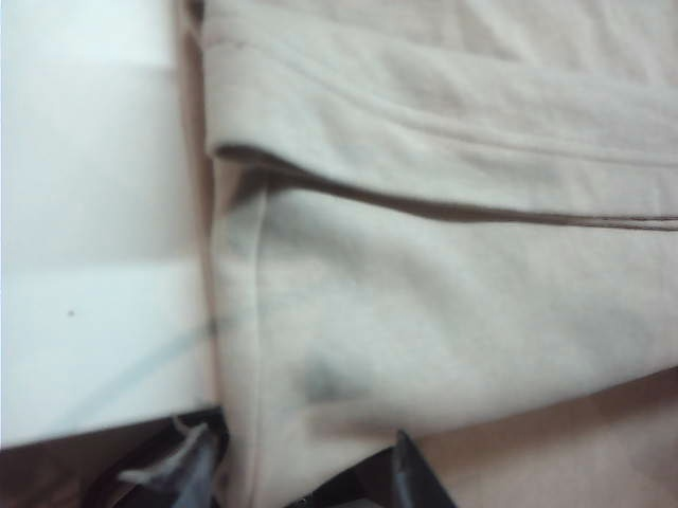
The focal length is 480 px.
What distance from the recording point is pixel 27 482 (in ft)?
0.324

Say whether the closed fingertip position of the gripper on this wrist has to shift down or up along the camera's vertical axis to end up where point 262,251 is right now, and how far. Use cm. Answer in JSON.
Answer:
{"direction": "up", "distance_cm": 3.9}

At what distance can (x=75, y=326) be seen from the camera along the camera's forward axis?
0.338 feet

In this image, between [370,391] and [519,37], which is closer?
[370,391]

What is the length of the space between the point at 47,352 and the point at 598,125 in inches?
7.33

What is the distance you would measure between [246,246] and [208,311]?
1.8 cm

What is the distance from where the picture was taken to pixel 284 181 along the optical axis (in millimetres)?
122

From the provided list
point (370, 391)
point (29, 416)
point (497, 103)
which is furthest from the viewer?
point (497, 103)

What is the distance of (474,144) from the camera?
15.2cm

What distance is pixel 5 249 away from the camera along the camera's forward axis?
0.321ft

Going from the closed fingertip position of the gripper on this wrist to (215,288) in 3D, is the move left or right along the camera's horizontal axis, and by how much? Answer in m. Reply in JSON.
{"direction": "left", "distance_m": 0.022}

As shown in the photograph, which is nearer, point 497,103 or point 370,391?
point 370,391

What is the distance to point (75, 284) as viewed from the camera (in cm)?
10.3

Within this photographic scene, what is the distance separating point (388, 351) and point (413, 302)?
17 mm

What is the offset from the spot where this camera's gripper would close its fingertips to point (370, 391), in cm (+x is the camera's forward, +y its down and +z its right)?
(3.0, -0.3, 1.5)

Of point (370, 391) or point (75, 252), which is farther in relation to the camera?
point (370, 391)

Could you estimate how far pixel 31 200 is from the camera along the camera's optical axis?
3.94 inches

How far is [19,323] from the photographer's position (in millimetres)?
98

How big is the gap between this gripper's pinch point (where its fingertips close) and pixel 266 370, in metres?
0.025

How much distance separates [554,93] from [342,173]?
0.299 feet

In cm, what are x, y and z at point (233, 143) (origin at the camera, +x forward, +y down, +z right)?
(11.6, -2.7, -2.7)

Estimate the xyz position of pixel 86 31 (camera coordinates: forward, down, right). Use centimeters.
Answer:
(10.6, -4.9, -5.7)

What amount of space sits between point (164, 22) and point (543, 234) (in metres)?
0.130

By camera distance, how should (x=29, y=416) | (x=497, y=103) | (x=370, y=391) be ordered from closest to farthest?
(x=29, y=416) < (x=370, y=391) < (x=497, y=103)

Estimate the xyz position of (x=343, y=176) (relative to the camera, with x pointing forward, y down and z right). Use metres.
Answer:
(0.129, -0.021, -0.001)

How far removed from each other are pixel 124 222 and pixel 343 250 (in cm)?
5.3

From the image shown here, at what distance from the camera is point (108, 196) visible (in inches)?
4.19
